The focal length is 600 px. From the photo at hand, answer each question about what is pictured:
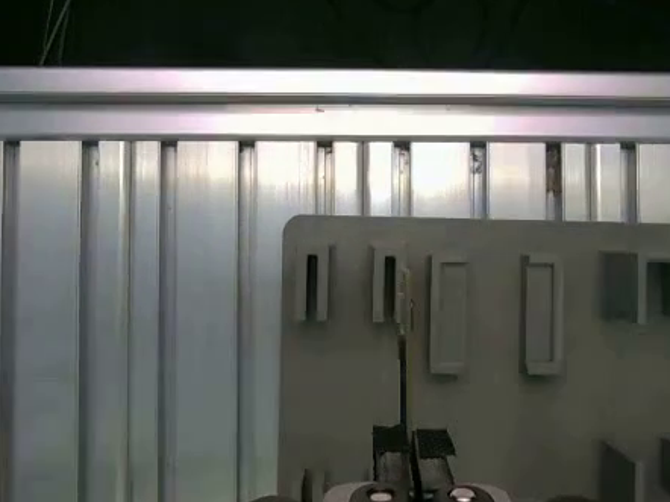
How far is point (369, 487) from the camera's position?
0.397 feet

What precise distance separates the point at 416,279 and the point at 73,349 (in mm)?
176

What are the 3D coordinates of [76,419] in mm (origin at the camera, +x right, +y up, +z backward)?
(-130, -84, -313)

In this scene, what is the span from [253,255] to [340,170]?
0.203 ft

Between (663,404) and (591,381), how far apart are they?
1.54 inches

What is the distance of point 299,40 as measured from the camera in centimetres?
113.4

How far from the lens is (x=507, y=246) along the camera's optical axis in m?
0.299

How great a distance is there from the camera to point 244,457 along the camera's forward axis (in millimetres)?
312

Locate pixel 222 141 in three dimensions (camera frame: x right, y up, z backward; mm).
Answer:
(-58, 57, -312)

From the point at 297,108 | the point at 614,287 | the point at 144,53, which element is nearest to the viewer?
the point at 614,287

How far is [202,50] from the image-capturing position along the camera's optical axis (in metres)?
1.139

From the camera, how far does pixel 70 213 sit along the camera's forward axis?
1.024 ft

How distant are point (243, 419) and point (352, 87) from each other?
0.179 meters

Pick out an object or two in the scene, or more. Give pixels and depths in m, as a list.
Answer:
- grey fixture plate [494,426]: 0.300 m

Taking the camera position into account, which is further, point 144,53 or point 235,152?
point 144,53

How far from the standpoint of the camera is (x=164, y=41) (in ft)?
3.743

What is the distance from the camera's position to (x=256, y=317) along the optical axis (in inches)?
12.21
